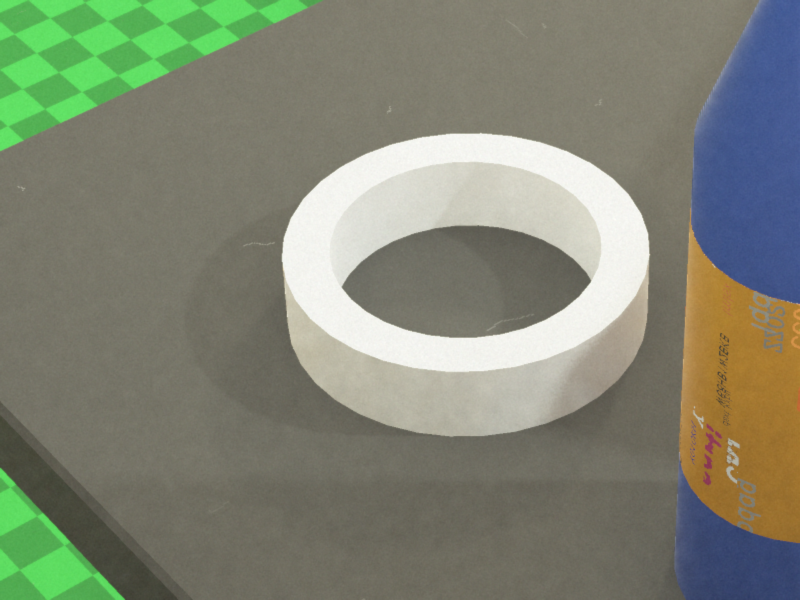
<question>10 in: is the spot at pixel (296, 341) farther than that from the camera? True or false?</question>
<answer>true</answer>
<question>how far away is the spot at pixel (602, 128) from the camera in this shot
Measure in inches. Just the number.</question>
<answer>32</answer>
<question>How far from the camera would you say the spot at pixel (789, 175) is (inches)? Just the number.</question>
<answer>22</answer>
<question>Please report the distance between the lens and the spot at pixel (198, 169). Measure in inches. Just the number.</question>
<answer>32</answer>
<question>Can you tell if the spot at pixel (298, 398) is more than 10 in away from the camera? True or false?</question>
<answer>true</answer>
